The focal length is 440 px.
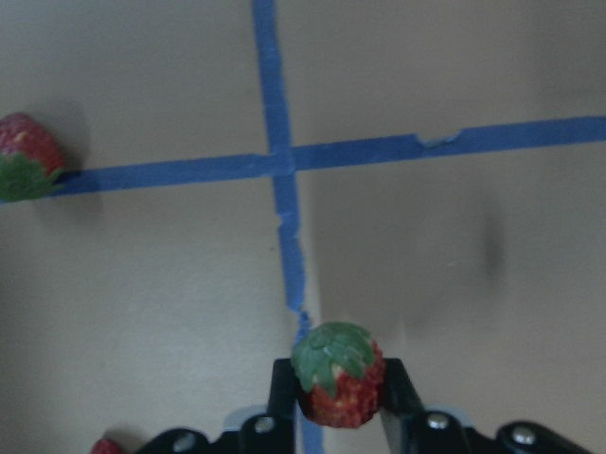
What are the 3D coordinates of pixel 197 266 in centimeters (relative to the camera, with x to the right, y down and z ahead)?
(-4.4, 1.6, 18.2)

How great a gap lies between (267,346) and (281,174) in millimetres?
71

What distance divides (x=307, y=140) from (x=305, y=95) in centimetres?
1.7

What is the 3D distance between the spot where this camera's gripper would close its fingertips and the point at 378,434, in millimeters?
40

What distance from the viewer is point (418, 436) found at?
10.8 centimetres

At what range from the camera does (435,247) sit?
172 millimetres

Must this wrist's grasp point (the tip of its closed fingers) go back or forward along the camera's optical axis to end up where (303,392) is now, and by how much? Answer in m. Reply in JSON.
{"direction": "back", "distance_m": 0.024}

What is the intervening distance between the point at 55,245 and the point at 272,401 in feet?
0.397

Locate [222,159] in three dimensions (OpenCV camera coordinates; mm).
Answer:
(-33, -28, 176)

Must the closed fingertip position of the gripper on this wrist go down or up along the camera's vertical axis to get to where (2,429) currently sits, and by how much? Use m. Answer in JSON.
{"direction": "down", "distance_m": 0.034}

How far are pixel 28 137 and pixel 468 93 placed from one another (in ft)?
0.542

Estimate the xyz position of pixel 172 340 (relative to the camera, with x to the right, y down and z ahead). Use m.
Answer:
(-0.056, 0.047, 0.186)

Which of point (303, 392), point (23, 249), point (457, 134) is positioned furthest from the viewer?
point (23, 249)

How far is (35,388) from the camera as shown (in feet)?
0.640

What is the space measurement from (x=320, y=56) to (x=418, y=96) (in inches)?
1.60

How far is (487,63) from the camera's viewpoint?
6.44 inches

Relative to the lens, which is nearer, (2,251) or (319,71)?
(319,71)

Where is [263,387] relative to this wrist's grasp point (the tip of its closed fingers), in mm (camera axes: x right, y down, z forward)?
(-29, 9, 24)

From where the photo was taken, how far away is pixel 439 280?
0.174m

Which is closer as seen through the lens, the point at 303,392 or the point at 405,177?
the point at 303,392

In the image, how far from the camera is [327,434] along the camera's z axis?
18.4 cm

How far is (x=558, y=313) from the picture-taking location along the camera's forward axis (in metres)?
0.171

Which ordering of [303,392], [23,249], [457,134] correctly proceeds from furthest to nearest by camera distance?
[23,249]
[457,134]
[303,392]

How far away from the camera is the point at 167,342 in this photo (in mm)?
186

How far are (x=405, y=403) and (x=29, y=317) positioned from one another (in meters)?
0.164

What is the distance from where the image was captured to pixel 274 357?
7.19 inches

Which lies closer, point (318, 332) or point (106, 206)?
point (318, 332)
